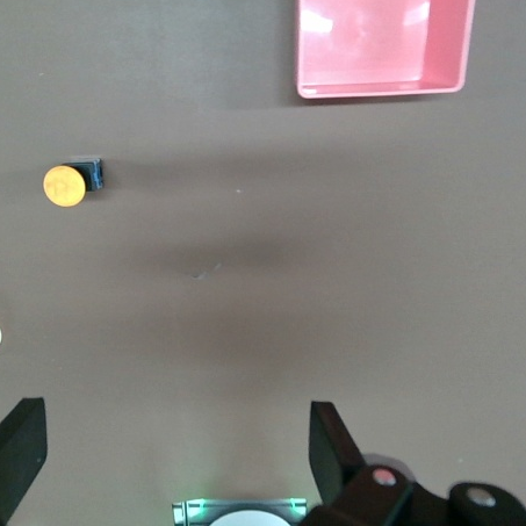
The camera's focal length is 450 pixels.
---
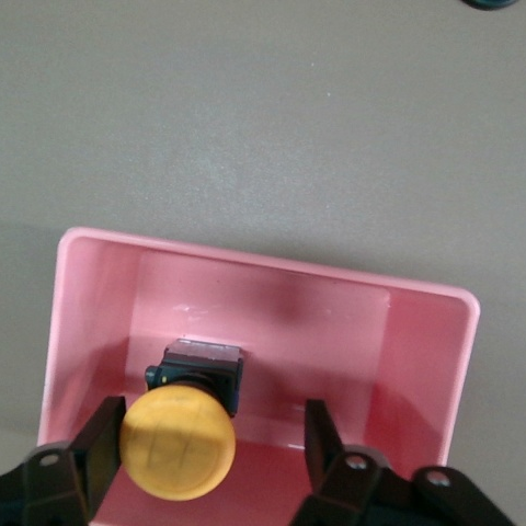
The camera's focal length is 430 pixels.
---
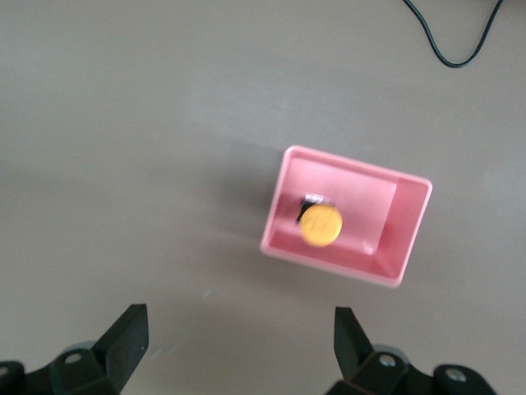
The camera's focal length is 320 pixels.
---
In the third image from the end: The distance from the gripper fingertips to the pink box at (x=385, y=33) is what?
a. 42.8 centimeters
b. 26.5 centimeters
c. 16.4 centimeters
a

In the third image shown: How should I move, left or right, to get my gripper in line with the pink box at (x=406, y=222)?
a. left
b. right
b

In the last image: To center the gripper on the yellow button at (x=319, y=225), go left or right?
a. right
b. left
a

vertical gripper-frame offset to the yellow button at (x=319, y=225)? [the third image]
Up 1.8 centimeters.

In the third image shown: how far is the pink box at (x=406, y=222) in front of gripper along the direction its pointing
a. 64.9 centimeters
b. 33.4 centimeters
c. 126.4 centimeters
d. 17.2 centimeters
d

